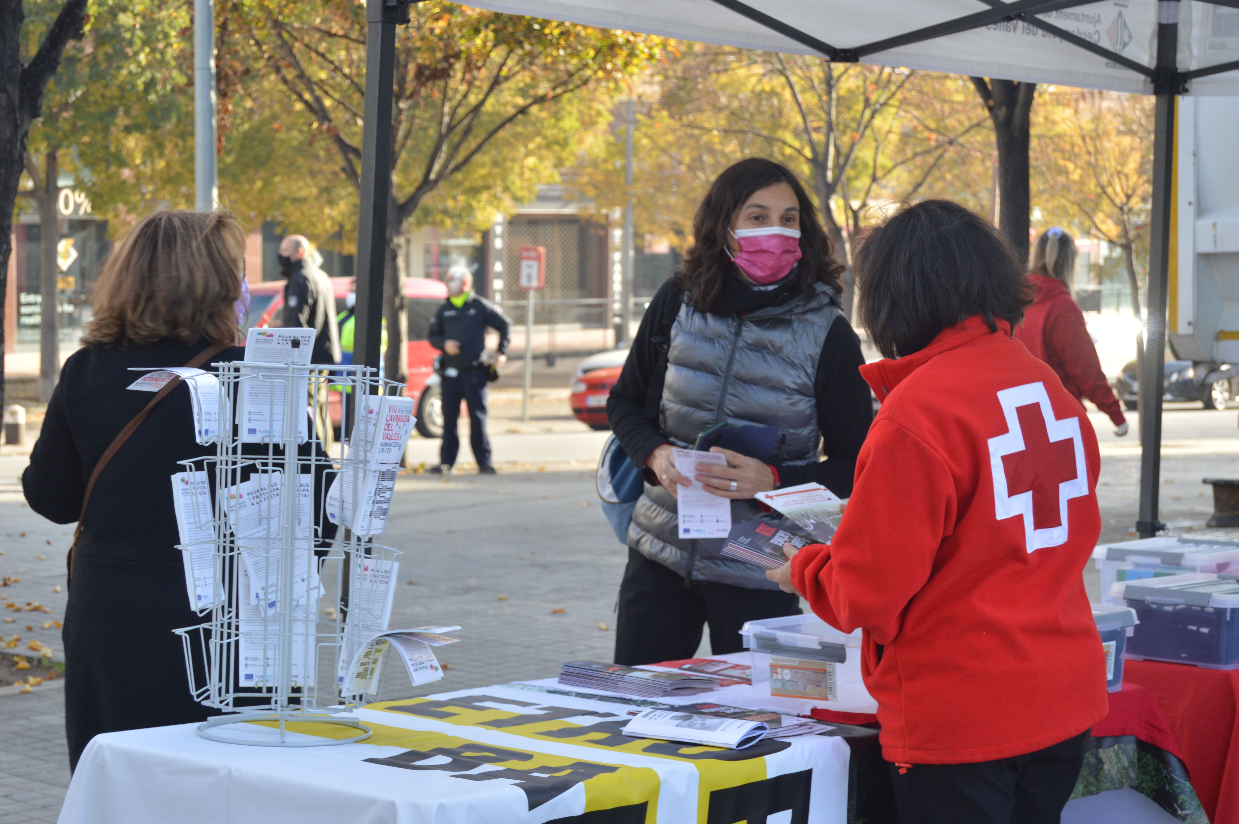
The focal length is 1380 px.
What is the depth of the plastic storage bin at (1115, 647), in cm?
315.0
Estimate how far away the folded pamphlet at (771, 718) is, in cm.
273.2
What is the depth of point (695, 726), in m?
2.586
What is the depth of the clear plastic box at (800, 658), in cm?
293.8
